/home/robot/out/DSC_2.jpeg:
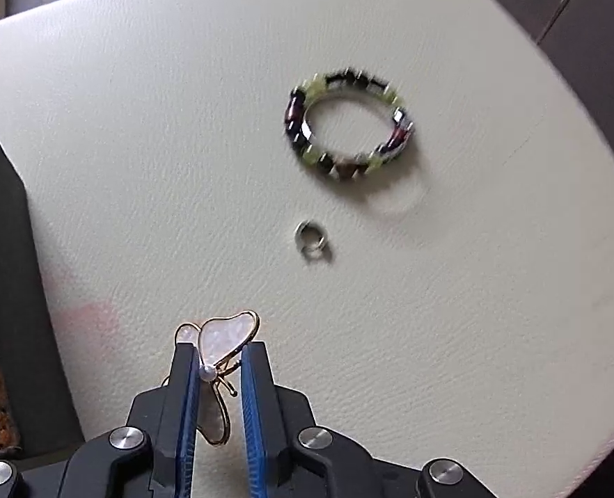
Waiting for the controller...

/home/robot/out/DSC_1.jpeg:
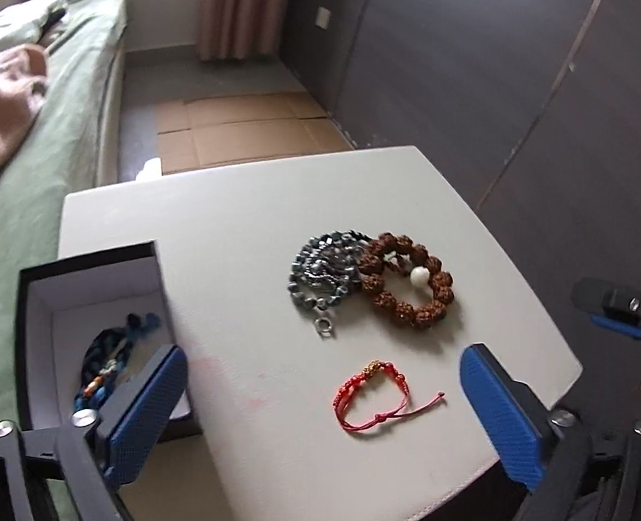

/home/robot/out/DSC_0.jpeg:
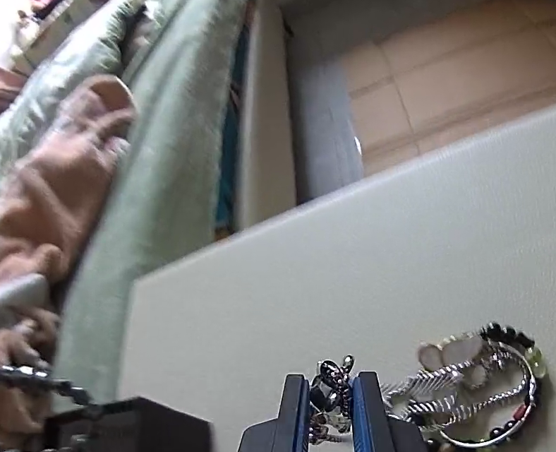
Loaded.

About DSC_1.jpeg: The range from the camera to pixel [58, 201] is 26 cm.
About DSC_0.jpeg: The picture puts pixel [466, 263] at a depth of 21 cm.
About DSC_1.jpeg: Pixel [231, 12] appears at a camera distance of 118 cm.
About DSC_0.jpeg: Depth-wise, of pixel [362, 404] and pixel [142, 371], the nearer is pixel [362, 404].
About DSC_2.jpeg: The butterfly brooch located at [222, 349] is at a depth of 13 cm.
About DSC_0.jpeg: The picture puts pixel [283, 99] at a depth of 102 cm.
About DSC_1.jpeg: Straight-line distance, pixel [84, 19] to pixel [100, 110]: 38 cm.
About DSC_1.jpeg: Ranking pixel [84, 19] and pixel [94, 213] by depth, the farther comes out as pixel [84, 19].
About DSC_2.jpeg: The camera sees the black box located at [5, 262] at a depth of 10 cm.
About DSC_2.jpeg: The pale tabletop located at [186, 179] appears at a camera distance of 17 cm.
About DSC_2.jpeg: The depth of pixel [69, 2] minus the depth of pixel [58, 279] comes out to 5 cm.
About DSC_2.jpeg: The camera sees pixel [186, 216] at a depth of 17 cm.
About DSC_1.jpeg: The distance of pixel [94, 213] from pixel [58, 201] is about 6 cm.
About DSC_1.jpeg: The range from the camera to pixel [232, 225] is 29 cm.
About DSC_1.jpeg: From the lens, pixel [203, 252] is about 27 cm away.
